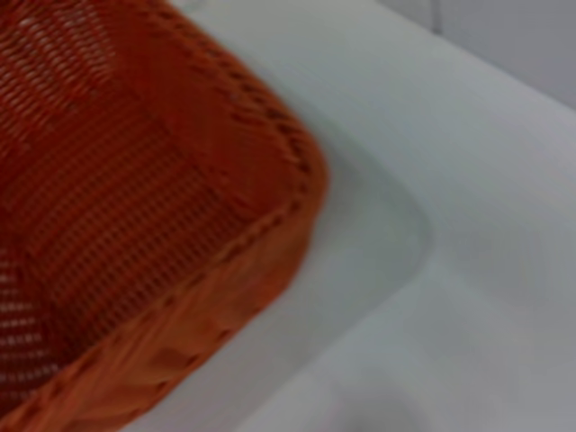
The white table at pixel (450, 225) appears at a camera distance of 12.2 inches.
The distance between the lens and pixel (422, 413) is 10.5 inches.
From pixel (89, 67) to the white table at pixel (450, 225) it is 11.6 inches.
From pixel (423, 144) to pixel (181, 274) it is 6.7 inches.
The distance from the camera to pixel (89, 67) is 16.5 inches.
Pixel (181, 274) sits 13.3 inches from the camera.
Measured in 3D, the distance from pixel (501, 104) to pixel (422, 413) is 7.5 inches.
